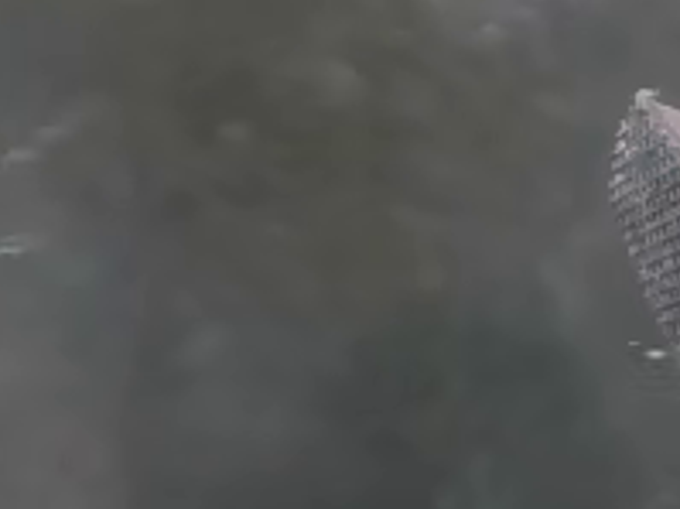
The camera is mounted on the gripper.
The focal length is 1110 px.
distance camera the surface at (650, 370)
~36.4 centimeters
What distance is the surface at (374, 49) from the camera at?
~38.0 centimeters
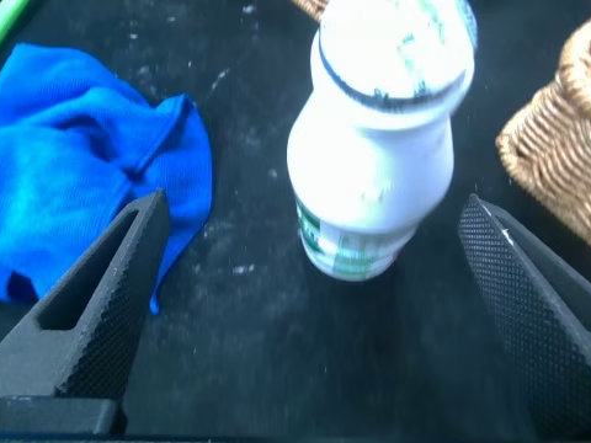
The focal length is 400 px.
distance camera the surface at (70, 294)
~8.5 centimeters
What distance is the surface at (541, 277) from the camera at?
~9.0 centimeters
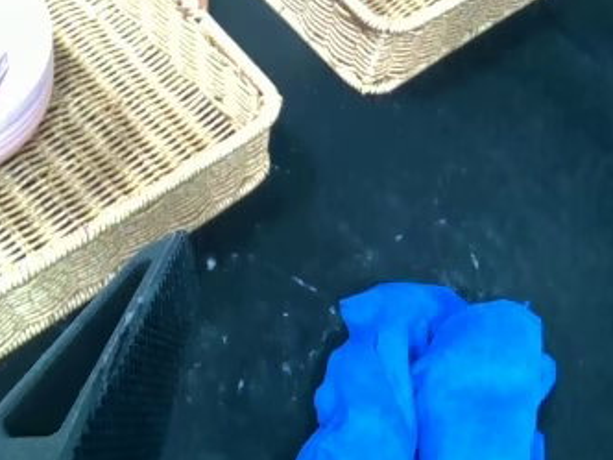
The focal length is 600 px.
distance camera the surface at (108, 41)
~44.4 centimeters
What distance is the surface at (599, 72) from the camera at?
~51.3 centimeters
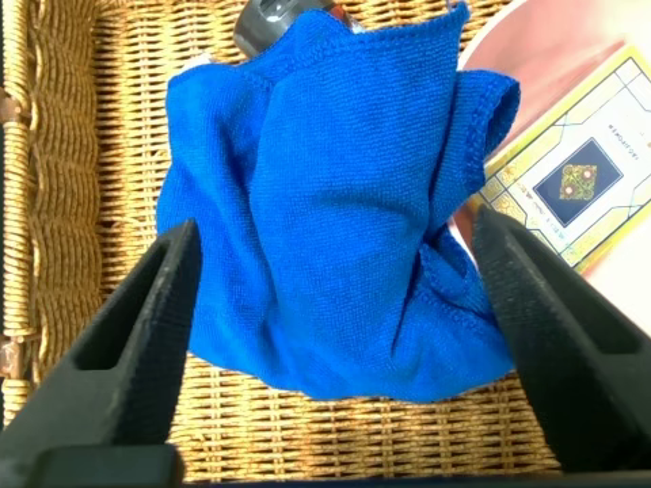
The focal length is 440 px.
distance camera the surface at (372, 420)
~22.1 centimeters
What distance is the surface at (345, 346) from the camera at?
~15.5 centimeters
